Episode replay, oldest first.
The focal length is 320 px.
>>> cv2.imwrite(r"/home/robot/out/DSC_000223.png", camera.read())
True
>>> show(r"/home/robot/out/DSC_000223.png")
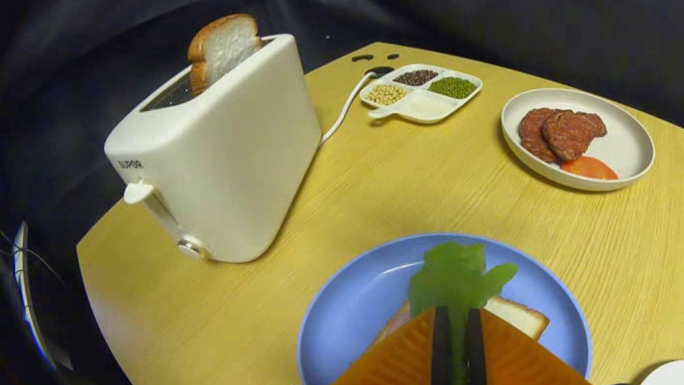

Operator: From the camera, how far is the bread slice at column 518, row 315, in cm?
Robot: 17.9 cm
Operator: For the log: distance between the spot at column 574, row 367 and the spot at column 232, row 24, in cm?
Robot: 41.2 cm
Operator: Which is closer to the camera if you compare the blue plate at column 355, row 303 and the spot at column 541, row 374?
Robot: the spot at column 541, row 374
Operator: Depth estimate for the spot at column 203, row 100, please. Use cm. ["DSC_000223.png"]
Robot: 21.9 cm
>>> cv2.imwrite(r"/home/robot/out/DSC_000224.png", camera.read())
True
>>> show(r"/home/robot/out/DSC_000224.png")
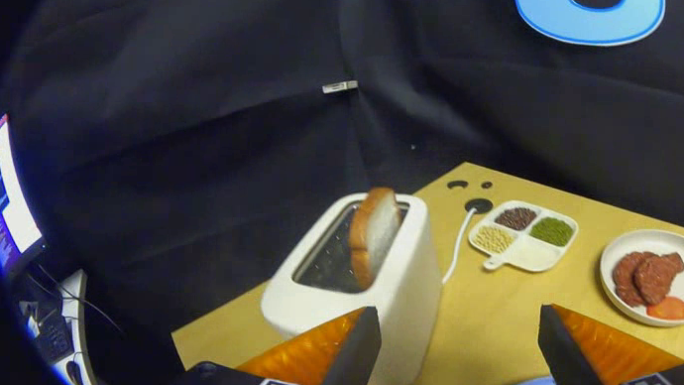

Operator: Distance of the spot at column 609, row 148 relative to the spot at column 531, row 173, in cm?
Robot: 20.4 cm
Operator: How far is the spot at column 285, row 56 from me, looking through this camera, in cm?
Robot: 79.1 cm
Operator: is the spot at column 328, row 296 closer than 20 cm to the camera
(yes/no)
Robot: no
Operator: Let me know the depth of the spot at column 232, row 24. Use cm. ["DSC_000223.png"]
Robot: 24.6 cm
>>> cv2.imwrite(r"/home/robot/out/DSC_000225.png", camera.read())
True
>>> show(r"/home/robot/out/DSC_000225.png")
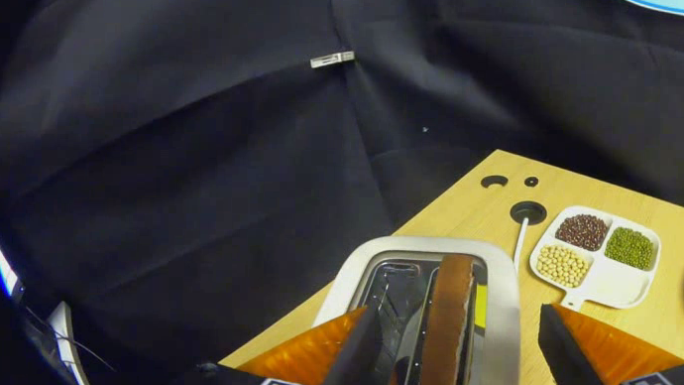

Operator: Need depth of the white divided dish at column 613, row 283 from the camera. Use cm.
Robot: 25.3 cm
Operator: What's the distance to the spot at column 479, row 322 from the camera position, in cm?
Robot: 15.2 cm
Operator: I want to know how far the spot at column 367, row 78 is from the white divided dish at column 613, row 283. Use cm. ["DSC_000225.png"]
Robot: 67.8 cm
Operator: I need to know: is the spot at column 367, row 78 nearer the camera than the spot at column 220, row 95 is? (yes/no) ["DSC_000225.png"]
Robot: no
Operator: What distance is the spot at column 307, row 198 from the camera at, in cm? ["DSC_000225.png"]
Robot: 79.6 cm
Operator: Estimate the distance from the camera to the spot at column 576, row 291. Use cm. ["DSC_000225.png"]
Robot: 26.6 cm
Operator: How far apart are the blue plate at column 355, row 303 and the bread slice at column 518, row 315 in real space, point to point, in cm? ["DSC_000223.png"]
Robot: 12.3 cm
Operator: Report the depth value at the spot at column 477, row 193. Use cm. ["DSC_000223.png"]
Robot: 30.9 cm
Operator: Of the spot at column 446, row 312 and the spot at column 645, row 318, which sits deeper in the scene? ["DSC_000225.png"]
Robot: the spot at column 645, row 318
